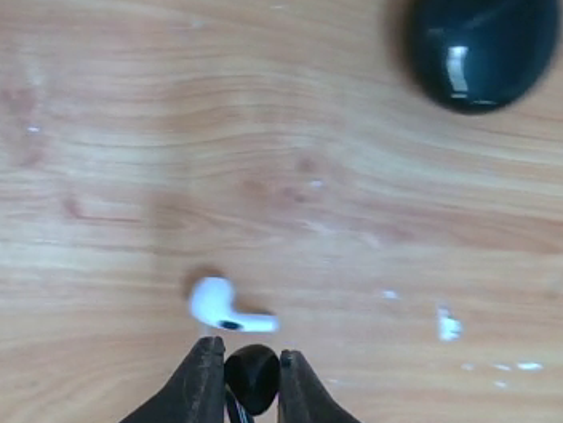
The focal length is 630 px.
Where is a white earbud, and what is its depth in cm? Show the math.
Location: (213, 294)
Opposite edges: (196, 287), (253, 331)
Apparent size = √((253 - 196)² + (331 - 287)²) = 72 px
Physical size ≈ 2.6 cm
Depth = focal length × physical size / apparent size = 630 × 2.6 / 72 = 22.8 cm
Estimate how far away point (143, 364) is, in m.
0.227
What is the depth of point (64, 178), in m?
0.200
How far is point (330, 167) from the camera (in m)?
0.210
